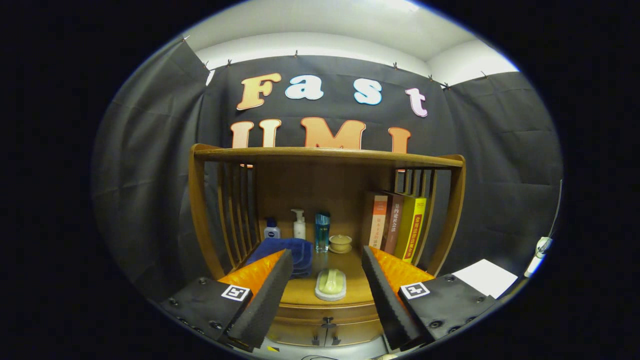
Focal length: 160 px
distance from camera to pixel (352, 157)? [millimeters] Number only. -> 276
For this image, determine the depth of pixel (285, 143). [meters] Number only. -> 0.859
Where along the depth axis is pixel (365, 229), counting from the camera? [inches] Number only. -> 21.7
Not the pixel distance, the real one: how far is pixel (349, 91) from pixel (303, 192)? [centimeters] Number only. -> 76.9
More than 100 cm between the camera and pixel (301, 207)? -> no
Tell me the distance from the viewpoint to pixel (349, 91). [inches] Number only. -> 33.2
